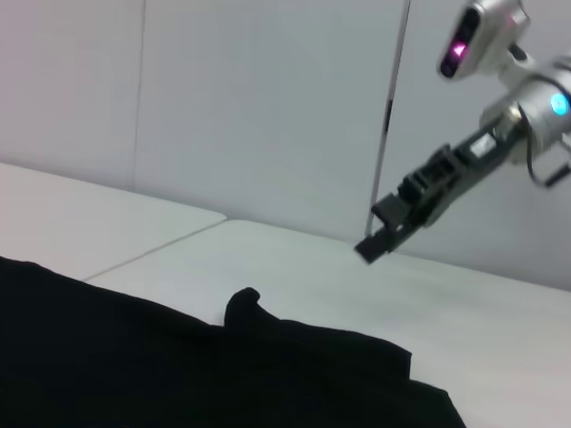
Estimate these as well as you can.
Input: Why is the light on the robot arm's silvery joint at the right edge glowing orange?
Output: That light is actually glowing cyan-blue, not orange.
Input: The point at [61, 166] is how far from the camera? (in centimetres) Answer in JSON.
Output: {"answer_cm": 102.2}
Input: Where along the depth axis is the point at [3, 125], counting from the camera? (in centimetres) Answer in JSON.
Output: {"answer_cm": 103.8}
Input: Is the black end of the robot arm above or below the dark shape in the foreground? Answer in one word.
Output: Above
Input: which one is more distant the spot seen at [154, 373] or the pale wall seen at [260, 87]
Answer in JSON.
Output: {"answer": "pale wall"}
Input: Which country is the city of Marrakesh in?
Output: Morocco
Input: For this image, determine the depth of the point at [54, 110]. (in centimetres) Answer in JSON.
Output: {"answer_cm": 100.4}
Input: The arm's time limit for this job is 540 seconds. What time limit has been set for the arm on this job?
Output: 540 seconds
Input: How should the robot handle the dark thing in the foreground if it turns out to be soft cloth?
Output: Pinch a raised fold gently and lift slowly so it doesn't snag or drag.
